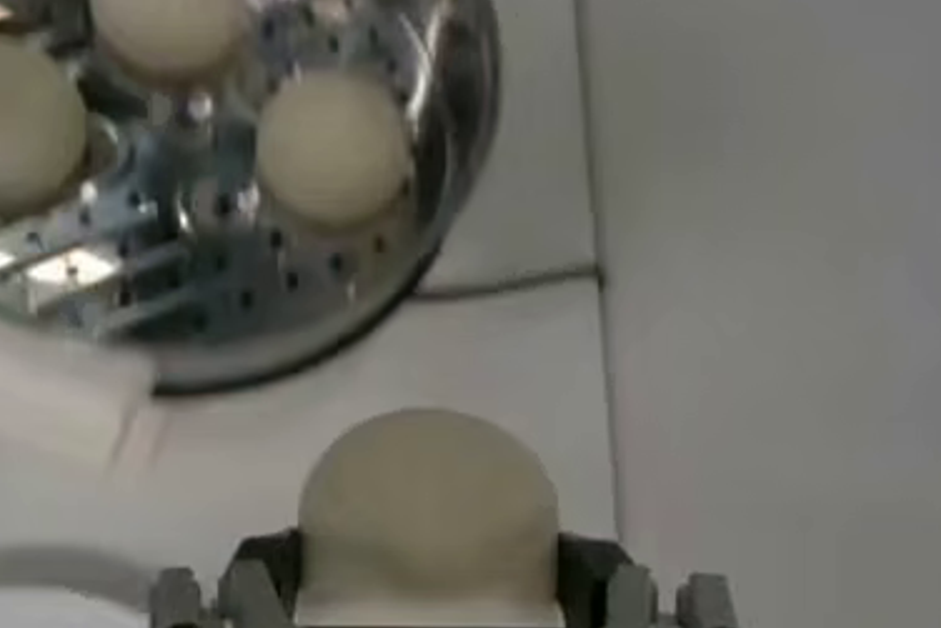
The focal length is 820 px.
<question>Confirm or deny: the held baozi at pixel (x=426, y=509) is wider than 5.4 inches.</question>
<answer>No</answer>
